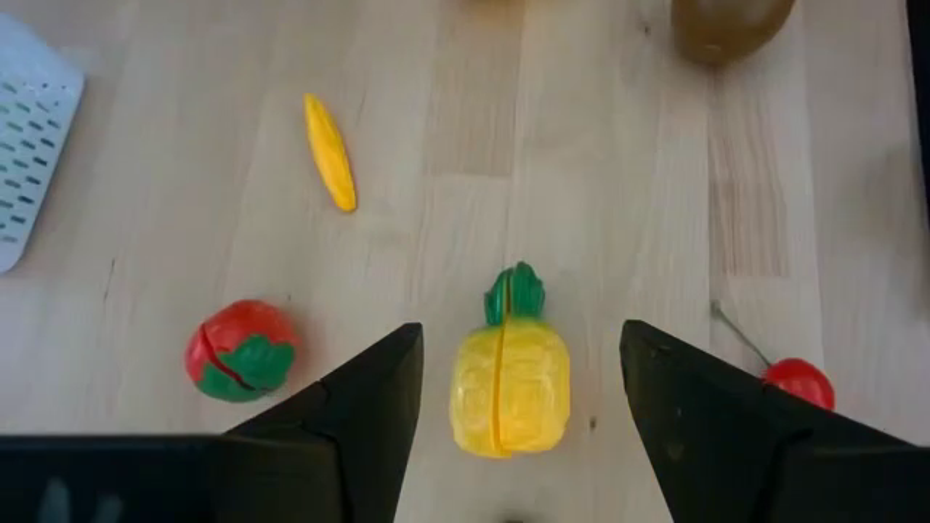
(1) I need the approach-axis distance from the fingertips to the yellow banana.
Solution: 0.144 metres
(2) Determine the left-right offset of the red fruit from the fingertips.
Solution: left 0.102 metres
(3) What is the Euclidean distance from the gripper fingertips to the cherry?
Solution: 0.143 metres
